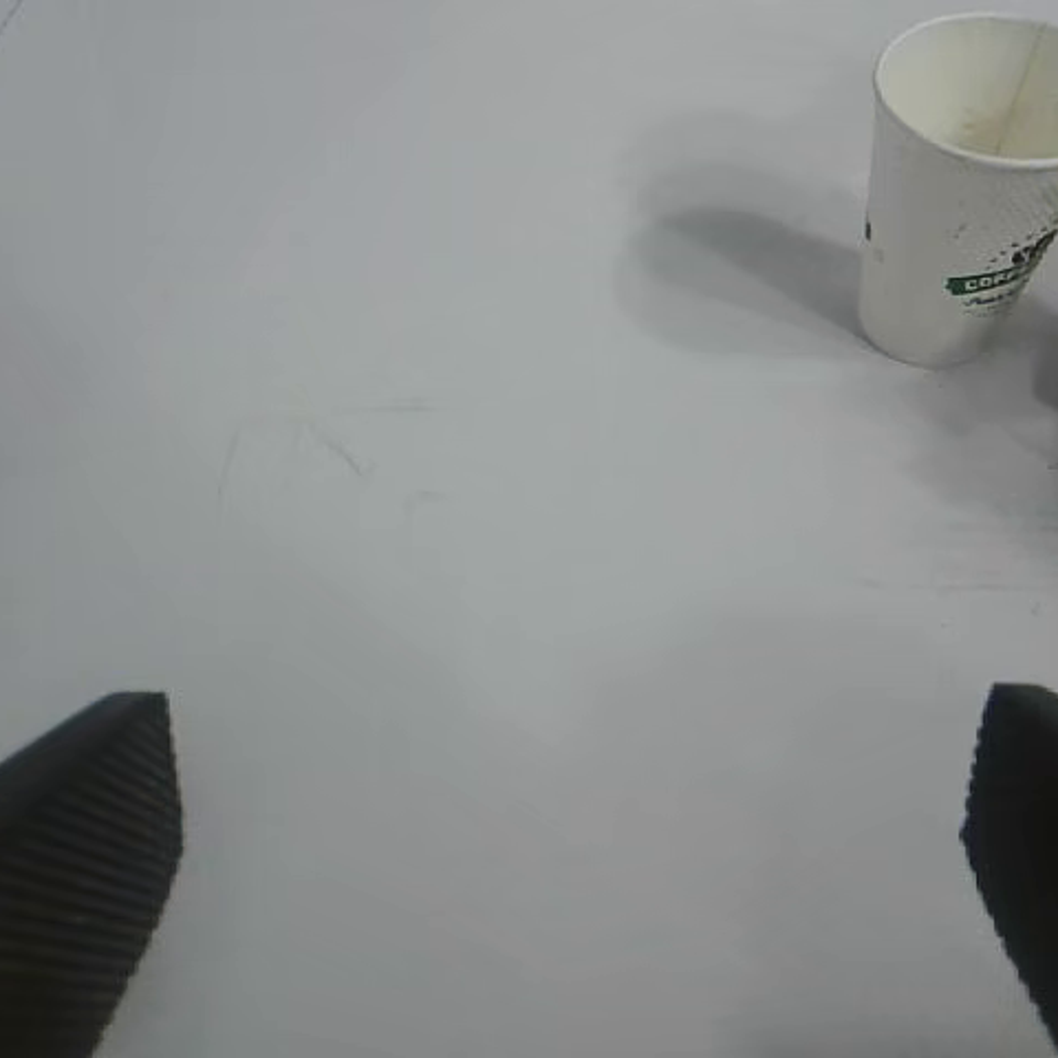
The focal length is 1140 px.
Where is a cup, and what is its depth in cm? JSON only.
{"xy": [999, 109], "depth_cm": 41.3}
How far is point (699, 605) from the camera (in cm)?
38.4
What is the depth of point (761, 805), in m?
0.346
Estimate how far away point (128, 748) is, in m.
0.110
